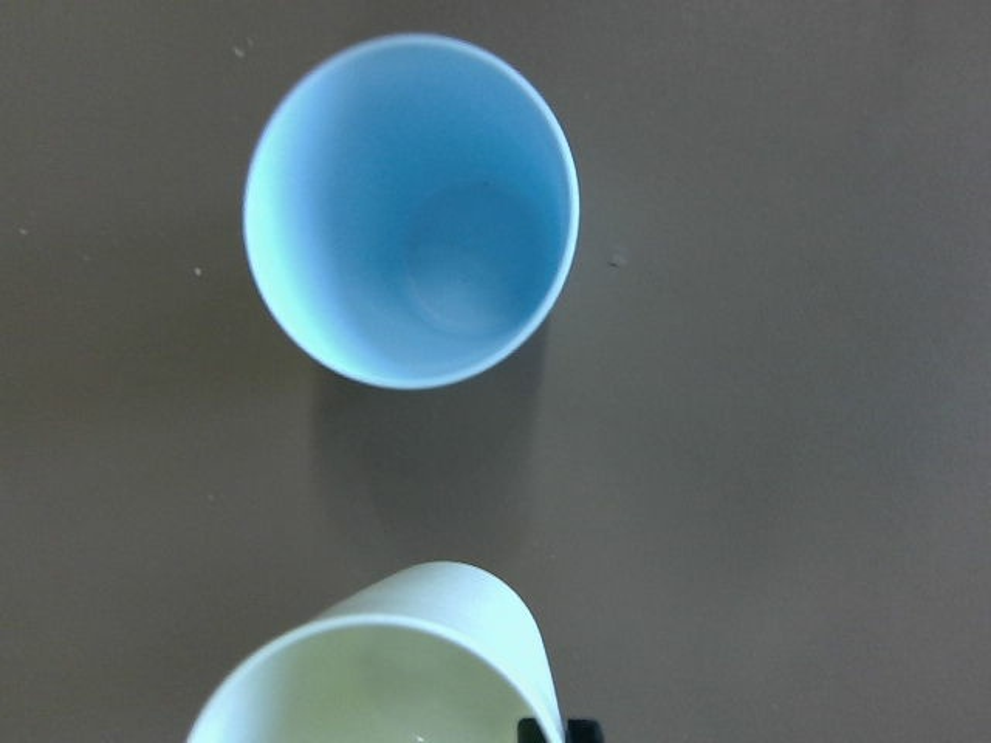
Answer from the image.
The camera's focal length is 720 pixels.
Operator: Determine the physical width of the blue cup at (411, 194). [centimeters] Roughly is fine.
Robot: 8 centimeters.
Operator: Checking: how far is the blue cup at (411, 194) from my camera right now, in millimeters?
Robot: 232 millimeters.
